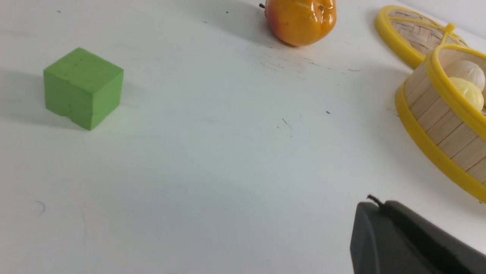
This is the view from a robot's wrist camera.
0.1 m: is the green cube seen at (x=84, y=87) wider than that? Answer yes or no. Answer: no
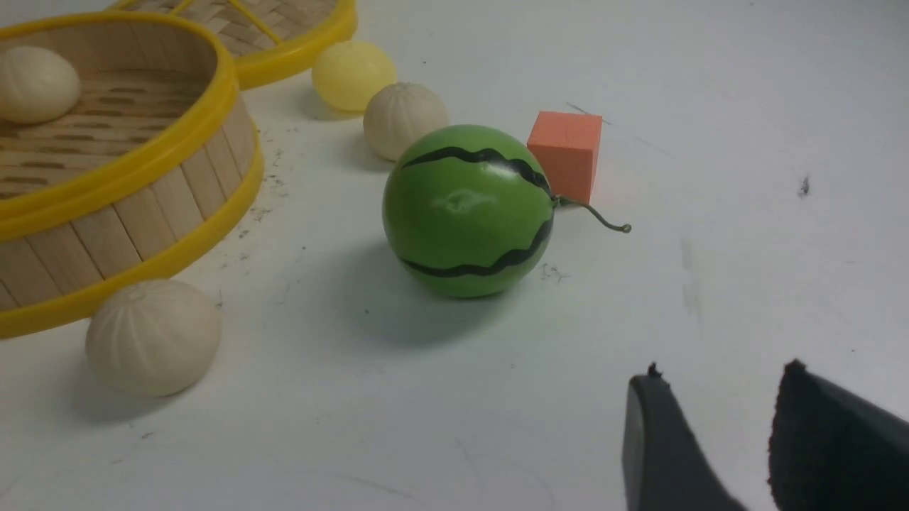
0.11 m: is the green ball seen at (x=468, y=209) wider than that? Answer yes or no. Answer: no
